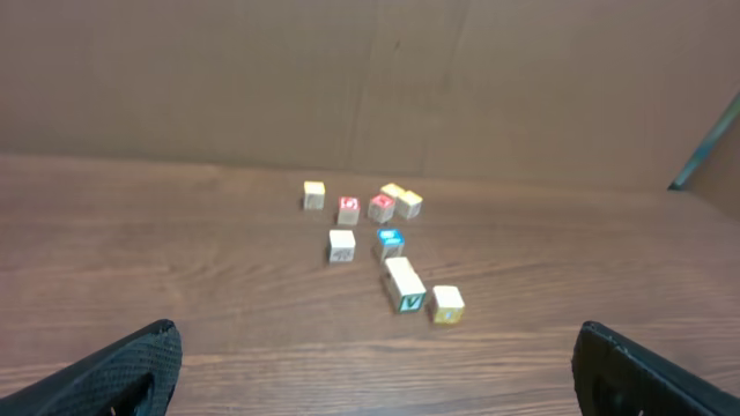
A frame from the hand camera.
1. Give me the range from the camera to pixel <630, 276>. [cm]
about 56.4 centimetres
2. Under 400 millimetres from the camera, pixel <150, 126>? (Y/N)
N
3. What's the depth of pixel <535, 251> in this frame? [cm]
about 57.8 centimetres
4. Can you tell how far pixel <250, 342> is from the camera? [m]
about 0.361 metres
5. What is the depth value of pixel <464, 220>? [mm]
about 617 millimetres
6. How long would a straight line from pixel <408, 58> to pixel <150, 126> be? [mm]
about 421 millimetres
